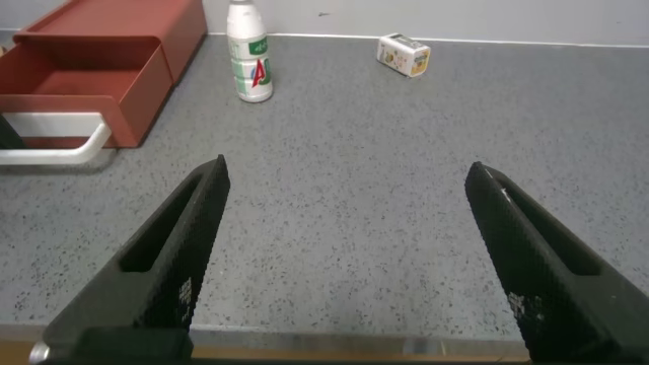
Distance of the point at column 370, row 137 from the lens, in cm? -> 41.1 centimeters
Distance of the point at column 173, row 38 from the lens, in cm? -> 48.7 centimeters
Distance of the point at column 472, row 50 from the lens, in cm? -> 59.7 centimeters
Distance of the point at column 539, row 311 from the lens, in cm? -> 7.6 centimeters
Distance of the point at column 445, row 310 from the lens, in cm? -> 25.8 centimeters
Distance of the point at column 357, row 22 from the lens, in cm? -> 61.8 centimeters
